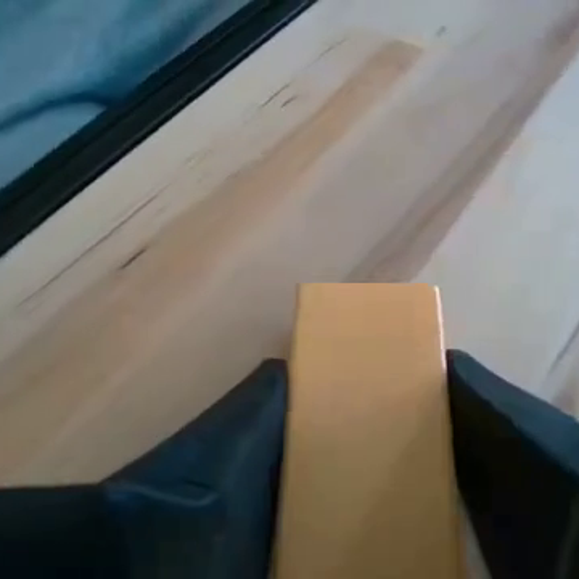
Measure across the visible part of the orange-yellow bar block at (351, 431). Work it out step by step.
Real size ≈ 2.9 cm
Opposite edges: (287, 431), (451, 431)
Size in the image = 451 - 287 = 164 px
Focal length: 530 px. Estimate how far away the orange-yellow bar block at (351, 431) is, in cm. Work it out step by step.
Depth = focal length * real size / size in the image = 530 * 2.9 / 164 = 9.4 cm
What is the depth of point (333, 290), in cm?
10.7
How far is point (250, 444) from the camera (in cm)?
7.6
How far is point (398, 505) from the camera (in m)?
0.09
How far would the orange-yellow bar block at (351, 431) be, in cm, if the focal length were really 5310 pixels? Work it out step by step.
Depth = focal length * real size / size in the image = 5310 * 2.9 / 164 = 93.9 cm
